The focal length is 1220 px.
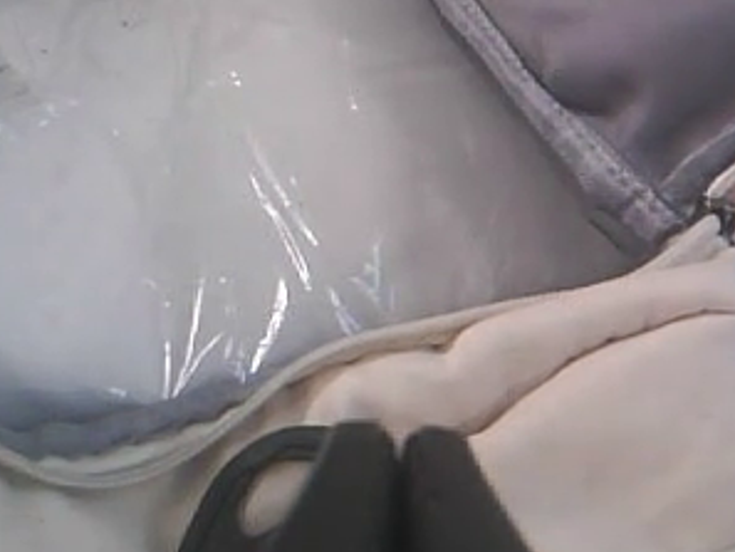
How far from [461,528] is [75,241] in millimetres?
271

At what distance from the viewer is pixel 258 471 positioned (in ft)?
0.820

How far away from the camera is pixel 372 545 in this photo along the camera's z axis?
94mm

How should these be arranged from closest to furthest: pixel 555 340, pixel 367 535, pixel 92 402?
pixel 367 535 < pixel 555 340 < pixel 92 402

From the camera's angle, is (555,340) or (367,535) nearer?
(367,535)

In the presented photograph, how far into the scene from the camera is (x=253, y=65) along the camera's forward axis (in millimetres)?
380

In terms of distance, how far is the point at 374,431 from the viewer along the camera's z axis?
0.380 ft

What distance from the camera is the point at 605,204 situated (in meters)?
0.296

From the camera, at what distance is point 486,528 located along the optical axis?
0.317ft

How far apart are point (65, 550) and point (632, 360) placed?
0.114m

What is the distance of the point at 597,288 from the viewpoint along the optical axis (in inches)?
9.56

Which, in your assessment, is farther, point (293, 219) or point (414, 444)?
point (293, 219)

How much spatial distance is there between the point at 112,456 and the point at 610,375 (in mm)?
103

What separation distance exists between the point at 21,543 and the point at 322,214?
0.152 meters

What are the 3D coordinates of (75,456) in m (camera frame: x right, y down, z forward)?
(-0.060, 0.037, 0.255)

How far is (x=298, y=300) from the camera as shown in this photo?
34.9 centimetres

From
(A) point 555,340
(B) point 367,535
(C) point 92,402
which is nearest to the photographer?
(B) point 367,535

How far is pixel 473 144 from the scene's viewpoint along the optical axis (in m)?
0.374

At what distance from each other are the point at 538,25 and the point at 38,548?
17.4 centimetres

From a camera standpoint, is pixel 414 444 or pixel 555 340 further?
pixel 555 340

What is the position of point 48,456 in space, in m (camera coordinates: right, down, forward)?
(-0.064, 0.036, 0.252)

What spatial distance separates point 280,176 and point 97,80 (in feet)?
0.217

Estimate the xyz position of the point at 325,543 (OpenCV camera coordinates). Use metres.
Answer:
(-0.003, 0.020, 0.093)
